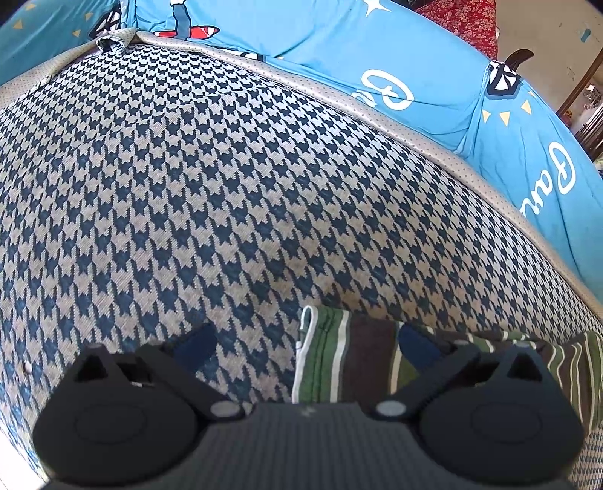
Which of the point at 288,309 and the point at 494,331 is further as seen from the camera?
the point at 494,331

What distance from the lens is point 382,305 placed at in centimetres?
22.0

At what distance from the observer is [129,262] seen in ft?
0.577

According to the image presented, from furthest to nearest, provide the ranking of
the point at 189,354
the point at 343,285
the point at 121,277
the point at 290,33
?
the point at 290,33 > the point at 343,285 > the point at 121,277 > the point at 189,354

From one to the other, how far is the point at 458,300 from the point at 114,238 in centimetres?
30.8

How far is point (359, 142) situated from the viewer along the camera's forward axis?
1.017 ft

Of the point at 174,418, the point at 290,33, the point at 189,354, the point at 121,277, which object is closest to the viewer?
the point at 174,418

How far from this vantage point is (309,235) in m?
0.233

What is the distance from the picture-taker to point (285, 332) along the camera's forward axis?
0.189 m

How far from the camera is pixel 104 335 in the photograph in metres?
0.146

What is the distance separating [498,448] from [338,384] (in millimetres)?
139

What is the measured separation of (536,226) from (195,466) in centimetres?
51.8

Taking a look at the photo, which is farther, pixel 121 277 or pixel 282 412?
pixel 121 277

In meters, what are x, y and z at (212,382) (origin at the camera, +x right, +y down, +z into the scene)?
(-0.060, 0.077, 0.158)

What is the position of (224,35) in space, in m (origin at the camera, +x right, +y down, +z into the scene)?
(-0.136, -0.368, 0.336)

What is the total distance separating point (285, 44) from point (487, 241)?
39.6cm

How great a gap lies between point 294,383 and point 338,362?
3.3 centimetres

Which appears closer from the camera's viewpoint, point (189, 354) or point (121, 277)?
point (189, 354)

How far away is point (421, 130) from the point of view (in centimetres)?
34.6

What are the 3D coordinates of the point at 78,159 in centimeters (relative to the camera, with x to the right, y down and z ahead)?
(-22.8, -10.0, 19.6)

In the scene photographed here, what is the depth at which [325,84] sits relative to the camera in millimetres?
342

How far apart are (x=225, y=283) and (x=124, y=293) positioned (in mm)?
76

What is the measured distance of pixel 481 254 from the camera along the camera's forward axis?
0.282 meters
